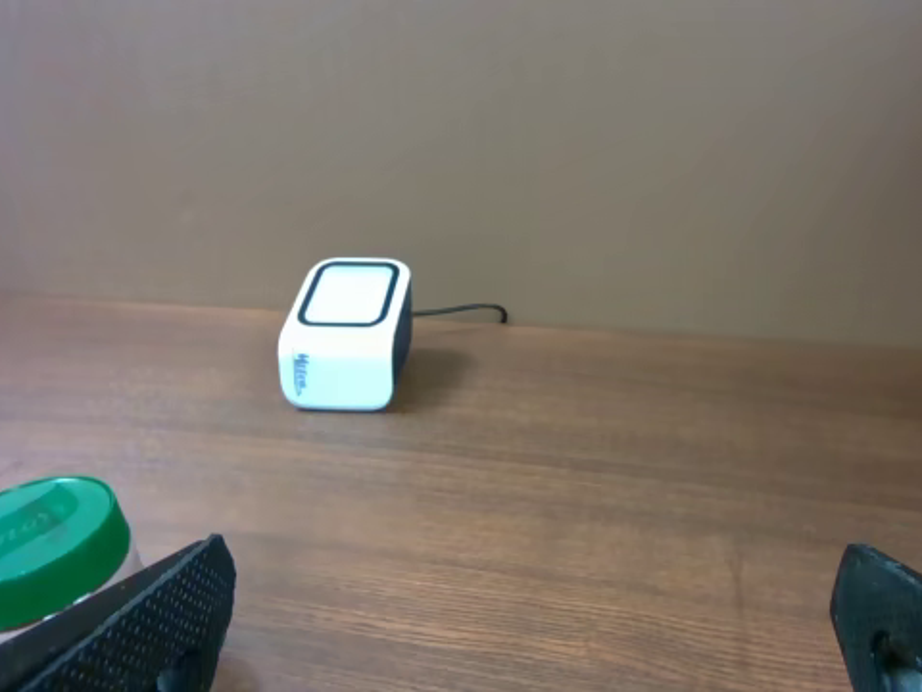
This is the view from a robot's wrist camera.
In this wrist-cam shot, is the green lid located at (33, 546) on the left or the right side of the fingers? Left
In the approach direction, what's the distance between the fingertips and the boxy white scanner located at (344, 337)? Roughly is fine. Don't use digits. Thirty-six centimetres
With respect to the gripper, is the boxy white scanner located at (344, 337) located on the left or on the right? Left
